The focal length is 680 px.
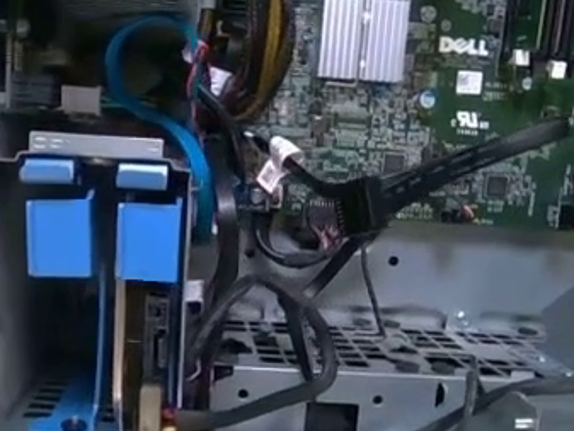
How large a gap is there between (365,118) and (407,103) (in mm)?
24

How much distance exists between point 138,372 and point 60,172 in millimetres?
75

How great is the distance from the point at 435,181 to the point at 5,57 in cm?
22.7

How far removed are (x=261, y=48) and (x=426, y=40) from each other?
117mm

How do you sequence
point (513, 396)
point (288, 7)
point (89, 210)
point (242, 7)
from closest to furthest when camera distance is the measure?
point (89, 210) → point (513, 396) → point (288, 7) → point (242, 7)

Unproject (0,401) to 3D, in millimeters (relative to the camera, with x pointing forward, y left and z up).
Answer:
(249, 113, -73)

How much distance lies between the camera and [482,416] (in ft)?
0.937

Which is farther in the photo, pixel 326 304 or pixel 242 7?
pixel 326 304

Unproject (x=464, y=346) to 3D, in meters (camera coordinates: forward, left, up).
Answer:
(0.359, -0.092, -0.069)

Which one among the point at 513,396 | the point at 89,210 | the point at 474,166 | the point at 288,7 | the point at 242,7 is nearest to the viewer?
the point at 89,210

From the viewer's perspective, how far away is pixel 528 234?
0.398 metres

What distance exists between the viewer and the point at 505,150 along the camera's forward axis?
371 millimetres

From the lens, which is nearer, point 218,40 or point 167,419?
point 167,419

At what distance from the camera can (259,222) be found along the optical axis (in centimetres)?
36.6

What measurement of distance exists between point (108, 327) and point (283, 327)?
0.125 meters

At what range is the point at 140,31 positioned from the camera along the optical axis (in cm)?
27.8

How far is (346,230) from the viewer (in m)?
0.357

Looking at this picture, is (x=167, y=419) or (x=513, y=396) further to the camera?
(x=513, y=396)

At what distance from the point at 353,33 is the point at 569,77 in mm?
111

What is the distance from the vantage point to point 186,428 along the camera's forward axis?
22.7 centimetres

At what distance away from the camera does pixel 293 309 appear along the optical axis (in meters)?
0.298

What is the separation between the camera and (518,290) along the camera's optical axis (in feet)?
1.320

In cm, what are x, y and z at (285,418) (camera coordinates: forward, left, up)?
(29.5, 0.1, -9.0)
